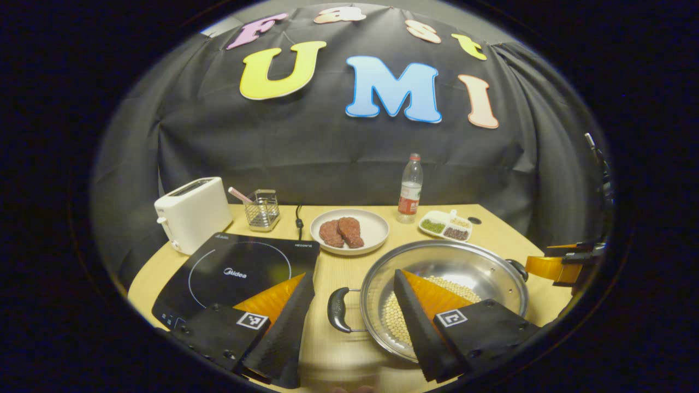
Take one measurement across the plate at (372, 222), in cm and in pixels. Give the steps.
Actual span ~ 21.0 cm
Opposite edges: (310, 231), (389, 231)
Apparent span = 389 - 310 = 79 px
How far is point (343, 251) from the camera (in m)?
0.368
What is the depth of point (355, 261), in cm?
36.8
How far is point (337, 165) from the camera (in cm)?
60.3
